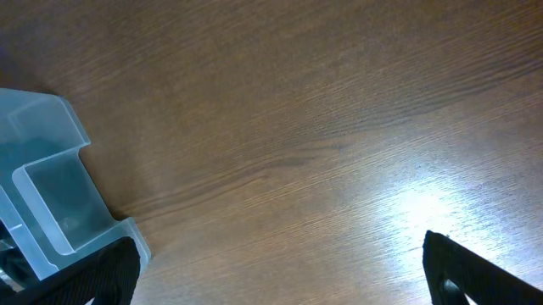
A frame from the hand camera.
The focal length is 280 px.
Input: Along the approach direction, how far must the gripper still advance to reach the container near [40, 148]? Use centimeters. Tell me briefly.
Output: The container: 17.8 cm.
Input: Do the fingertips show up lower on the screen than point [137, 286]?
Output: No.
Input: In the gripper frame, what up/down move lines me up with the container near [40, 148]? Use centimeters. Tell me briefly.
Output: Move 4.1 cm down.
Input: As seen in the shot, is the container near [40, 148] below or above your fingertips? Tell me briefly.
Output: The container near [40, 148] appears above the fingertips in the shot.
